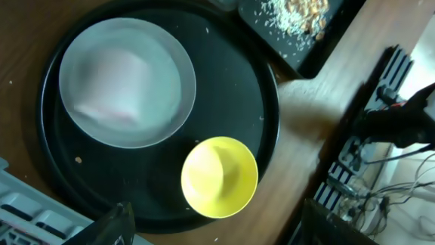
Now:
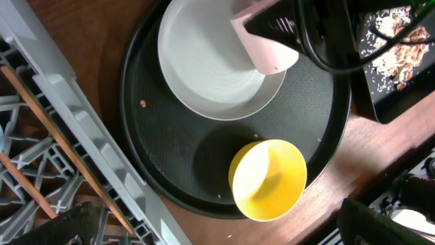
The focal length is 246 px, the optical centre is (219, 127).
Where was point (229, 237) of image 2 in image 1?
[217, 240]
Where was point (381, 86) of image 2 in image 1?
[300, 45]
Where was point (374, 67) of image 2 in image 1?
[284, 31]
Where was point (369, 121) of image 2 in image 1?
[305, 80]
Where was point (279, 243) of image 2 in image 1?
[269, 226]
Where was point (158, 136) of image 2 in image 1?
[105, 181]
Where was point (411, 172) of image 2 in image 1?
[366, 108]
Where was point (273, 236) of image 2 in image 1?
[260, 221]
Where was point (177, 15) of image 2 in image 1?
[73, 73]
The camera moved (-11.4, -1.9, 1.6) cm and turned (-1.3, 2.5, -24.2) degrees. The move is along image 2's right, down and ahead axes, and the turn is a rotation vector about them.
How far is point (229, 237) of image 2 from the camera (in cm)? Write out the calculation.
Match in image 1: (217, 240)
Lens distortion: small
Corrected for the turn = (217, 240) rotated by (1.3, -2.5, 24.2) degrees = (162, 221)
Shift in x = 162 - 229 = -67 px
Pixels from centre = 162 - 219 = -57 px
Depth = (focal length · move right - pixels from centre · move ahead) / shift = (246 · (-11.4) - (-57) · 1.6) / (-67) = (-2804.4 - (-91.2)) / (-67) = -2713.2 / (-67) = 40.5 cm
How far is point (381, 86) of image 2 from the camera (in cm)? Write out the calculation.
Match in image 1: (300, 45)
Lens distortion: small
Corrected for the turn = (300, 45) rotated by (1.3, -2.5, 24.2) degrees = (316, 78)
Shift in x = 316 - 381 = -65 px
Pixels from centre = 316 - 219 = 97 px
Depth = (focal length · move right - pixels from centre · move ahead) / shift = (246 · (-11.4) - 97 · 1.6) / (-65) = (-2804.4 - 155.2) / (-65) = -2959.6 / (-65) = 45.5 cm
